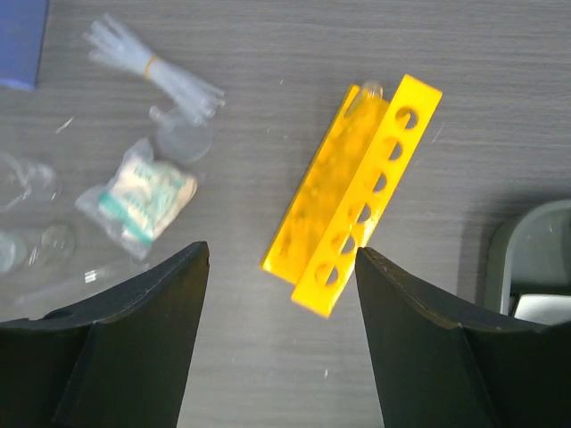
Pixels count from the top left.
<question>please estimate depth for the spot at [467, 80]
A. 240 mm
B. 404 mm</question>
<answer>B. 404 mm</answer>
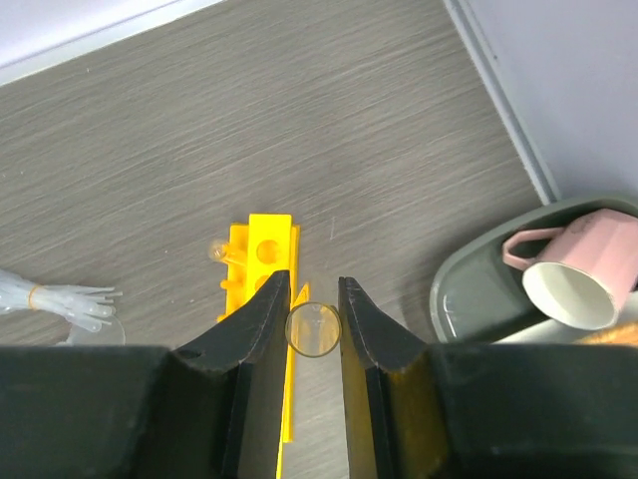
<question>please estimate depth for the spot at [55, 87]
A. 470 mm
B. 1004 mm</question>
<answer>A. 470 mm</answer>
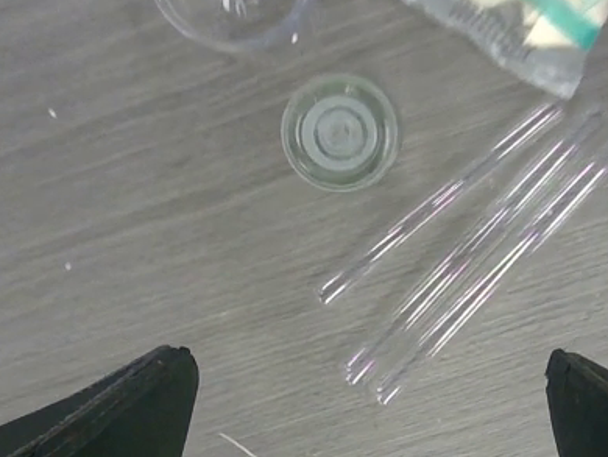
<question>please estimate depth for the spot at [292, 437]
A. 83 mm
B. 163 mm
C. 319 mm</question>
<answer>C. 319 mm</answer>
